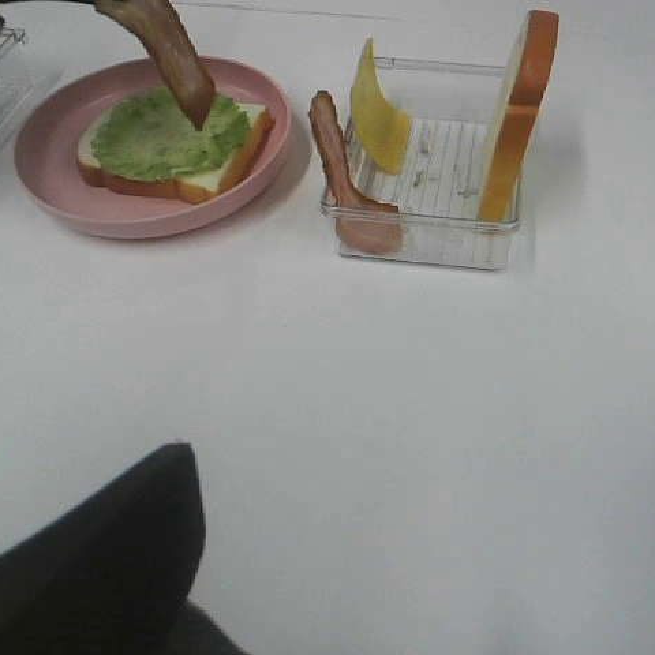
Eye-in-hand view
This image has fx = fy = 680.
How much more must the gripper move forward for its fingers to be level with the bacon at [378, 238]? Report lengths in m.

0.349 m.

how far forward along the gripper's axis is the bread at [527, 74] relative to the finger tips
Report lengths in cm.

33.4 cm.

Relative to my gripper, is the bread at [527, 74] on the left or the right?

Right.

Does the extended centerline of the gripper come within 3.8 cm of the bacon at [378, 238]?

No.

